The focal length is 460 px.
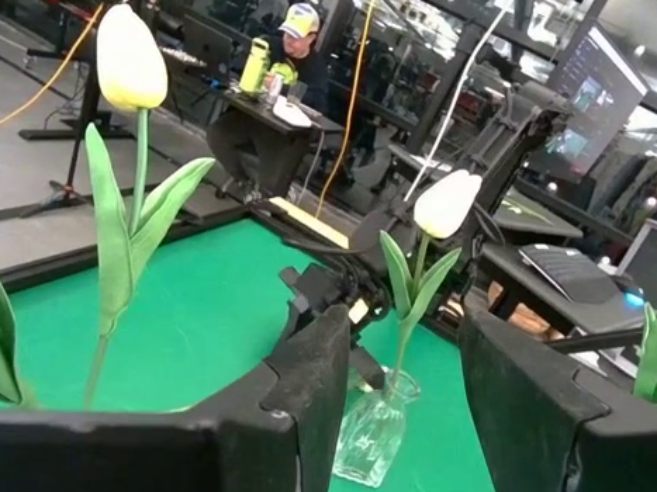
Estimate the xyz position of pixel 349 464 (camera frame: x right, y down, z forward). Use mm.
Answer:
(21, 211, 434)

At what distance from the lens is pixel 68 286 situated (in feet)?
1.657

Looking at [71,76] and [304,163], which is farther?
[71,76]

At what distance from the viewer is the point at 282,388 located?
6.7cm

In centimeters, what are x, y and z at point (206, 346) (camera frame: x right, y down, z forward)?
(-13.4, 11.1, 51.1)

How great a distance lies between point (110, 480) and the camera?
0.037 m

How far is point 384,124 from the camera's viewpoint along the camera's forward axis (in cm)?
355.5

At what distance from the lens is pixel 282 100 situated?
90.93 inches

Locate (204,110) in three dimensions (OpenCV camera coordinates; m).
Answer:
(-0.969, -1.068, 3.669)

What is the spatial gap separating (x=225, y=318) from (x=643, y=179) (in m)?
3.467

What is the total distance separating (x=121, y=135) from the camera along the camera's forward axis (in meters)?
3.161

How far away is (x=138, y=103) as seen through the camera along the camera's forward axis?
9.12 inches

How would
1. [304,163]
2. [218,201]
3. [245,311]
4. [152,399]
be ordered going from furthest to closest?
1. [218,201]
2. [304,163]
3. [245,311]
4. [152,399]

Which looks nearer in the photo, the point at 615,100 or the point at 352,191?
the point at 615,100

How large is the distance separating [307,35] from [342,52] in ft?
2.785

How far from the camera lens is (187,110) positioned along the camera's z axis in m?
3.757

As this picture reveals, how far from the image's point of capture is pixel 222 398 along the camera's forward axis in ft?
0.214

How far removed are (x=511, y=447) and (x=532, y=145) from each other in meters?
0.615

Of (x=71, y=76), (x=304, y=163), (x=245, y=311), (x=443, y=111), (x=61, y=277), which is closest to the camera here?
(x=61, y=277)

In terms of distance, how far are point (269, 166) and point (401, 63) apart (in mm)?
1508

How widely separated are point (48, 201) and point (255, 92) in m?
1.065

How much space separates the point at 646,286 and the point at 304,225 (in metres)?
1.843
